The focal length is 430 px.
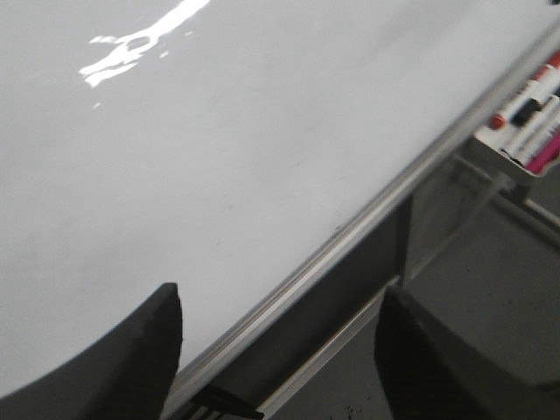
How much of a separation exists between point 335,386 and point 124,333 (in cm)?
107.1

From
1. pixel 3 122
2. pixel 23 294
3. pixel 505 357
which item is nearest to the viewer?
pixel 3 122

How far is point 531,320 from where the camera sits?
1.05m

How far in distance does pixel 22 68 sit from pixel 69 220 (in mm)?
79

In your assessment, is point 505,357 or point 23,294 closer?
point 23,294

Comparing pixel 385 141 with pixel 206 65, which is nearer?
pixel 206 65

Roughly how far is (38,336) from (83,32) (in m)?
0.17

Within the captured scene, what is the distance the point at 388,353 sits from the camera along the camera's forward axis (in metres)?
0.10

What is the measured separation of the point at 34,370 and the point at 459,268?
1084 millimetres

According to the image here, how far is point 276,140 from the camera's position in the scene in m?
0.28

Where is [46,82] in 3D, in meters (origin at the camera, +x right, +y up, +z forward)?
(-0.116, 0.055, 0.217)

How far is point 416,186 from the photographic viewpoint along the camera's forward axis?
335 millimetres

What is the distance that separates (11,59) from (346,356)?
1031mm

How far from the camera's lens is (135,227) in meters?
0.25

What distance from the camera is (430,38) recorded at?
0.31 m

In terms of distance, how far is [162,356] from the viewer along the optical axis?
0.317 feet

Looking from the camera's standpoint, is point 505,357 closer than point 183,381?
No

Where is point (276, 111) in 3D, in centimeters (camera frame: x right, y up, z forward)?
(-0.2, 5.1, 27.2)

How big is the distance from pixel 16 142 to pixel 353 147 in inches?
7.99

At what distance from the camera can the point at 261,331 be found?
0.30 m

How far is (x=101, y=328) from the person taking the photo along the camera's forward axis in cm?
25.5

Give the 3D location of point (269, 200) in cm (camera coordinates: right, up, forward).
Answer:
(-0.8, -0.5, 28.4)

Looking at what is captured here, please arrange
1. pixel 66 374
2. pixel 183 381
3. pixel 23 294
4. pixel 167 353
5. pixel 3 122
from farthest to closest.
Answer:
pixel 183 381 > pixel 23 294 > pixel 3 122 > pixel 167 353 > pixel 66 374
